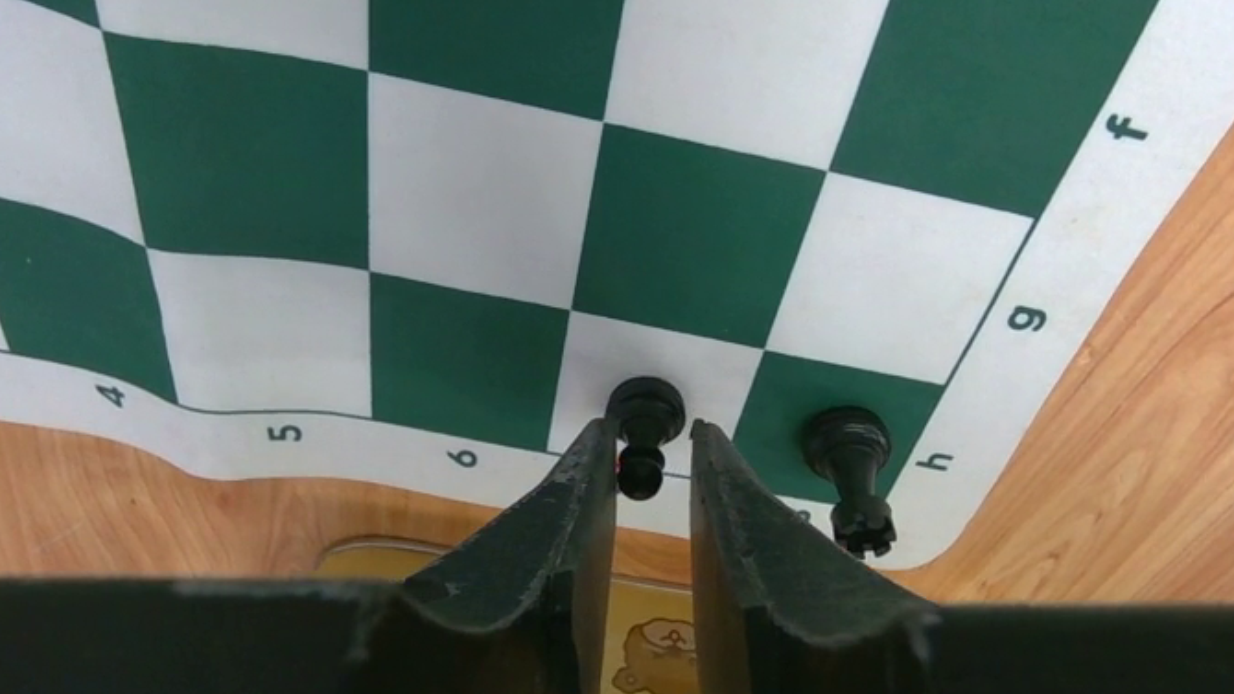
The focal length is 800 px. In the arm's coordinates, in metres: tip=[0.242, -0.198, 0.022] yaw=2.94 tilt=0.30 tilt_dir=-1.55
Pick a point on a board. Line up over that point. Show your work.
Board: pixel (350, 168)
Spot straight below the gripper: (653, 432)
Offset right in the picture ≈ -0.053 m
Offset up in the picture ≈ 0.047 m
Picture right, in the arm's axes = (cos(yaw), sin(yaw)) = (cos(2.94), sin(2.94)) = (-0.980, 0.200)
Picture up, in the arm's axes = (-sin(yaw), cos(yaw)) = (-0.200, -0.980)
Move = offset right * picture right + offset up * picture up = -0.053 * (-0.980, 0.200) + 0.047 * (-0.200, -0.980) = (0.043, -0.057) m
Target = tip + move = (0.242, -0.198) + (0.043, -0.057) = (0.285, -0.255) m
Length of the move = sqrt(0.043^2 + (-0.057)^2) = 0.071 m
Lined up before moving (within 0.02 m)? 0.071 >= 0.02, so no
